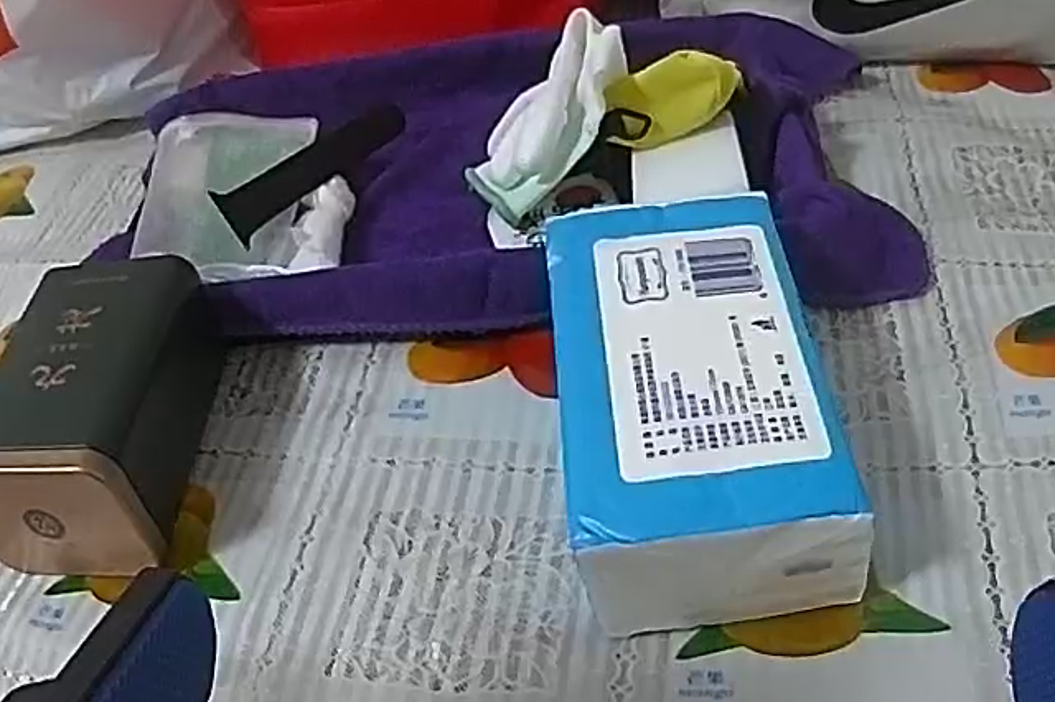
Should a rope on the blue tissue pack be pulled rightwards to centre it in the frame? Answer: No
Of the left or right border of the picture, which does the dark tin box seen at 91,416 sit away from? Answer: Right
